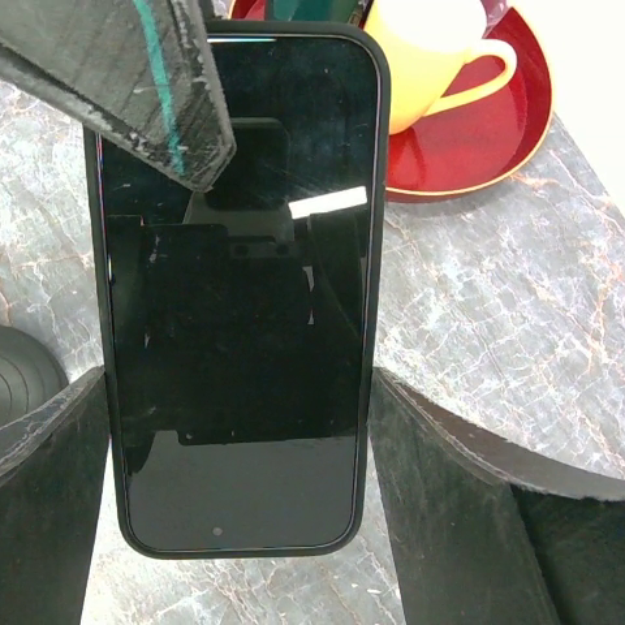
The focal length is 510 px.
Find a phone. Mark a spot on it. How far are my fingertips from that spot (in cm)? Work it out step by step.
Where the fingertips would meet: pixel (243, 385), depth ~ 14.9 cm
Phone: pixel (240, 285), depth ~ 13.5 cm
Ahead = object depth - fingertip depth = 13.5 - 14.9 = -1.4 cm
Right of the fingertips ~ -0.1 cm
Down from the fingertips ~ -2.8 cm
Straight-line distance = sqrt(ahead**2 + right**2 + down**2) = sqrt((-1.4)**2 + (-0.1)**2 + (-2.8)**2) = 3.1 cm
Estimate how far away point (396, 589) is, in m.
0.323
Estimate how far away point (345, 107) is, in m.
0.124
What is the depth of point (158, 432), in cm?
14.5
